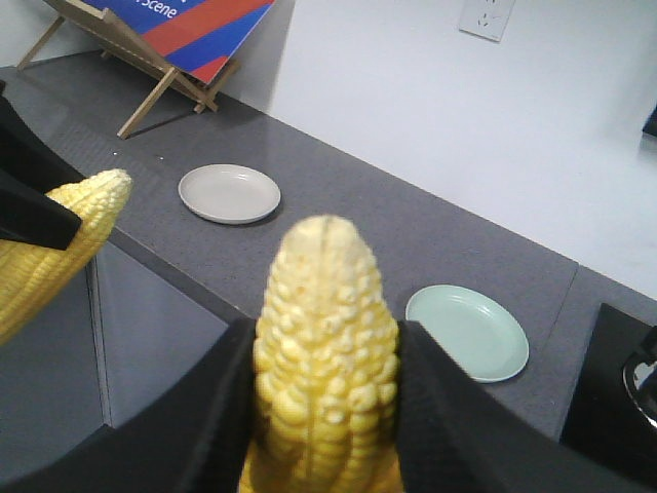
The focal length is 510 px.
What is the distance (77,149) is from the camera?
3.546 feet

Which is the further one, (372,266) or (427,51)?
(427,51)

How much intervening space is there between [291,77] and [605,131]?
0.720m

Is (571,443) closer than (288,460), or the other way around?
(288,460)

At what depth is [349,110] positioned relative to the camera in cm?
122.6

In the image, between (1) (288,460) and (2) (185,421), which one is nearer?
(2) (185,421)

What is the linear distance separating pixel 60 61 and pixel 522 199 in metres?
1.252

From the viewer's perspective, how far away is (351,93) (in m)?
1.203

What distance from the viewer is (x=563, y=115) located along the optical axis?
0.967 meters

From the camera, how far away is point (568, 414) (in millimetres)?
738

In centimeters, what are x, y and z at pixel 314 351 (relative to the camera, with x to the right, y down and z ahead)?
(-0.2, 2.4, 10.2)

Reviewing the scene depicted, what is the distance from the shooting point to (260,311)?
2.633 ft

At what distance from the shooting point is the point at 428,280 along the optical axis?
0.934 m

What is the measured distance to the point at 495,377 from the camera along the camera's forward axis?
2.457 feet

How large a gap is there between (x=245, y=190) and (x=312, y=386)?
0.977m

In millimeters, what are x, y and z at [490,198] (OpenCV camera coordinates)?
(359, -74, 1117)

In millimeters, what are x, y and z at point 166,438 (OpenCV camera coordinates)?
(-23, 30, 75)

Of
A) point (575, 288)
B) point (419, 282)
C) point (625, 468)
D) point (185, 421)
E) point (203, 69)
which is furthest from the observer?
point (203, 69)

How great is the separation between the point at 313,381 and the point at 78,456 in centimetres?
4.3

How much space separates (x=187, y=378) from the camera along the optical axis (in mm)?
94

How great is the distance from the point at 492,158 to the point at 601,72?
254 millimetres

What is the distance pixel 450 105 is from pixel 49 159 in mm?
925

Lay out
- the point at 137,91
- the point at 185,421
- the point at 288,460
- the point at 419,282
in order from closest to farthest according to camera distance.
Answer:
the point at 185,421 → the point at 288,460 → the point at 419,282 → the point at 137,91
